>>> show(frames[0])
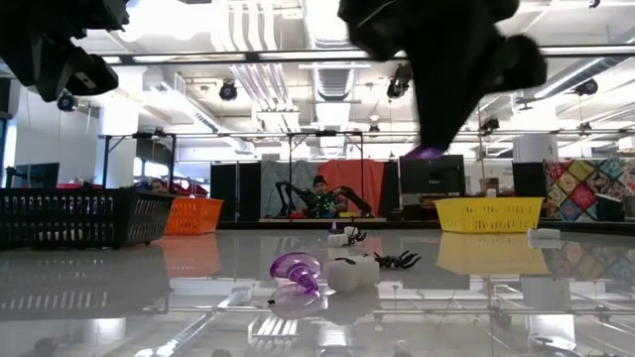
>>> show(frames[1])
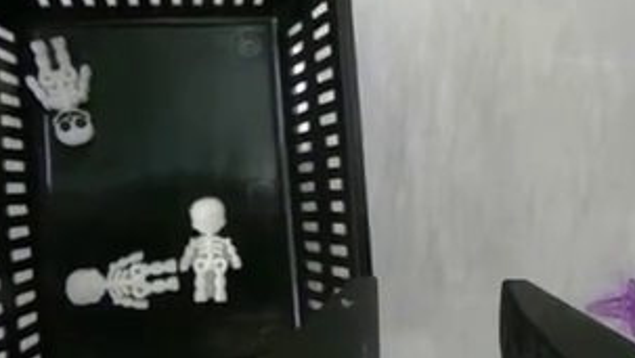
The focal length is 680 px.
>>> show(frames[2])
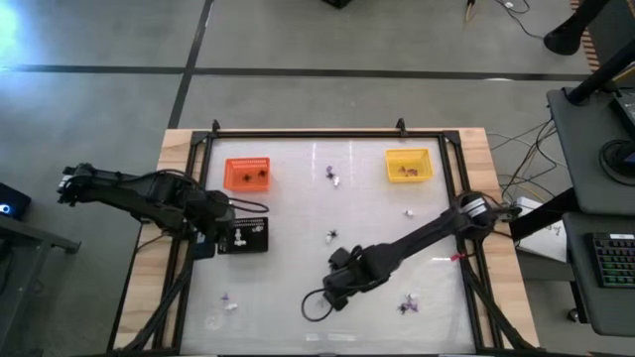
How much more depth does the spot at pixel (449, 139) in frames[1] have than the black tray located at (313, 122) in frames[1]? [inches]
1.6
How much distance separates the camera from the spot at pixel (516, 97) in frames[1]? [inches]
10.6
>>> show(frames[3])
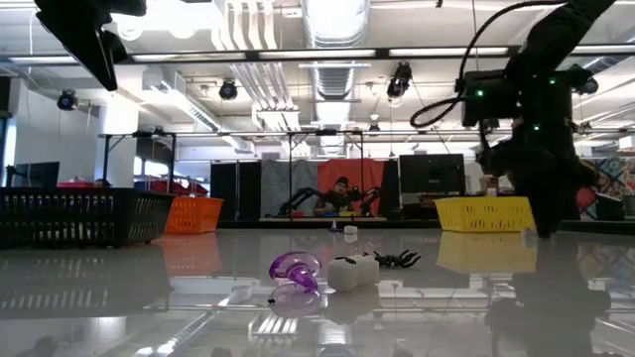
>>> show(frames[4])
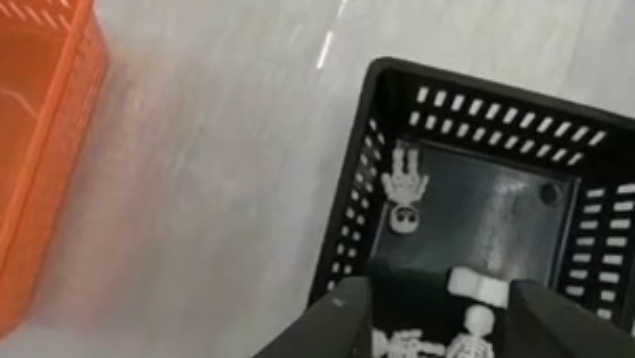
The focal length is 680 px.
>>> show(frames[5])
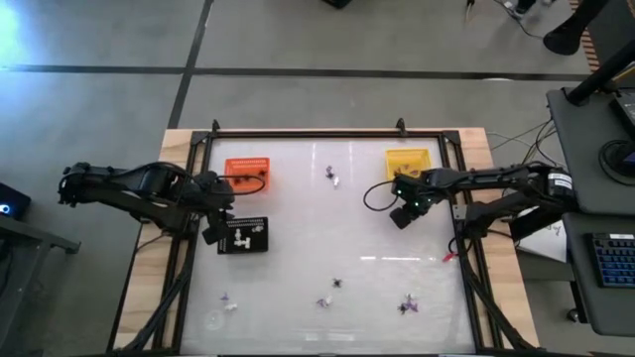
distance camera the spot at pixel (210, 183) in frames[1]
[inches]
9.4
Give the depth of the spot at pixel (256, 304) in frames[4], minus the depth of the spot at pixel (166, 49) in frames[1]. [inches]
2.0
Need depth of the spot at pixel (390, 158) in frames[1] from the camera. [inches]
10.2
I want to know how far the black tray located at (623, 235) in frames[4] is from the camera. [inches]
9.4
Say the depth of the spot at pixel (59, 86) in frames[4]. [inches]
9.7
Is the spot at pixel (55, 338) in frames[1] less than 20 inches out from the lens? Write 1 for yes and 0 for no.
1
